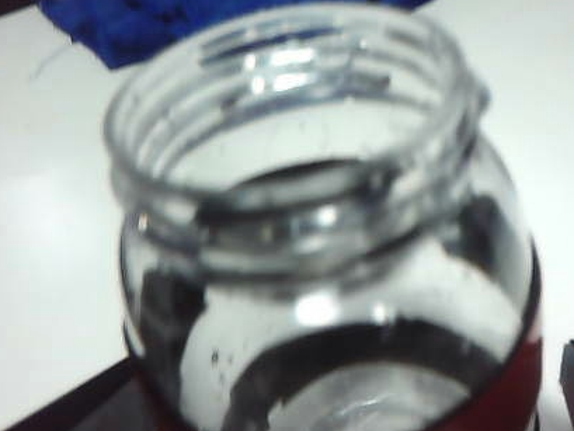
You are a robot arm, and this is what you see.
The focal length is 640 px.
Prompt: What's the distance to pixel (239, 3) from the camera position? (in centimeters)
Response: 34.0 cm

Prompt: How far away from the viewer does pixel (13, 139) sit? (in centimeters)
Response: 35.2 cm

Prompt: how far away is pixel (553, 162) from the camera in this shot
(in centimeters)
Response: 25.1 cm

Prompt: Is pixel (487, 13) more remote from the camera than pixel (80, 215)? (Y/N)
Response: Y

